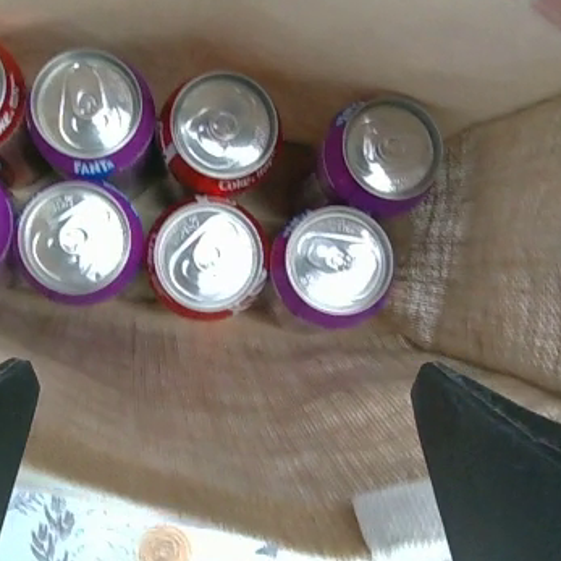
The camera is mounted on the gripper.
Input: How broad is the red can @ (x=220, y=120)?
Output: about 6.0 cm
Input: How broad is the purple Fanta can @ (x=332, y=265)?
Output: about 6.1 cm
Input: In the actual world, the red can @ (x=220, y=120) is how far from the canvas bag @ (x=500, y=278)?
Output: about 15.2 cm
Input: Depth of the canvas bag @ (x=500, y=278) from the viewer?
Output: about 27.4 cm
